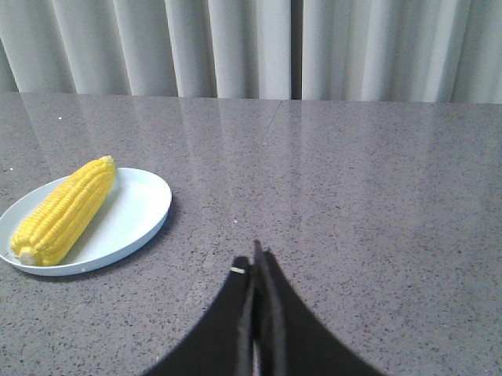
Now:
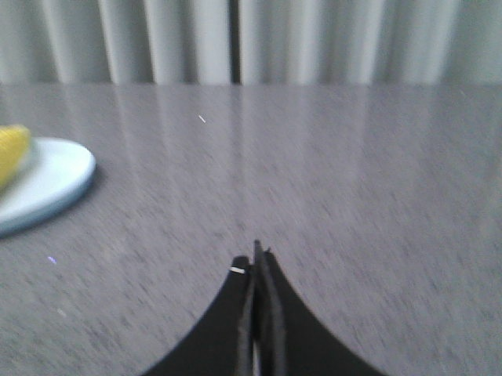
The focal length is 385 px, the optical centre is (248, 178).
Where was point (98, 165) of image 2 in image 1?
[173, 196]
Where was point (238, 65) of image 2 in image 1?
[298, 81]
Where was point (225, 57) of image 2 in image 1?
[287, 74]
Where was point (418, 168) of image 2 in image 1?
[487, 216]
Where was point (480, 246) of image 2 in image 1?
out of view
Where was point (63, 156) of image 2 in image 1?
[142, 185]
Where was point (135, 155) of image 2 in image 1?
[205, 185]
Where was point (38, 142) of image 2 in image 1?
[121, 169]
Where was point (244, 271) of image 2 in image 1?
on the gripper
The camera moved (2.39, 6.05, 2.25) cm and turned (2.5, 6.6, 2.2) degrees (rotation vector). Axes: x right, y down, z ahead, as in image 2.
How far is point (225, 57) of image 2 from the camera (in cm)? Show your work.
Match in image 1: (287, 74)
Lens distortion: small
Corrected for the turn = (287, 74) rotated by (-2.5, -6.6, -2.2) degrees = (239, 92)
Shift in y = 92 − 57 = 35 px
Pixels from centre = 92 − 178 = -86 px
Depth = (focal length × move down − pixels from centre × move ahead) ÷ shift = (385 × 6.05 − (-86) × 2.25) ÷ 35 = (2329.25 − (-193.5)) ÷ 35 = 2522.75 ÷ 35 = 72.1 cm
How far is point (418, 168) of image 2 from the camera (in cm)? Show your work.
Match in image 1: (487, 216)
Lens distortion: small
Corrected for the turn = (487, 216) rotated by (-2.5, -6.6, -2.2) degrees = (432, 222)
Shift in y = 222 − 168 = 54 px
Pixels from centre = 222 − 178 = 44 px
Depth = (focal length × move down − pixels from centre × move ahead) ÷ shift = (385 × 6.05 − 44 × 2.25) ÷ 54 = (2329.25 − 99) ÷ 54 = 2230.25 ÷ 54 = 41.3 cm
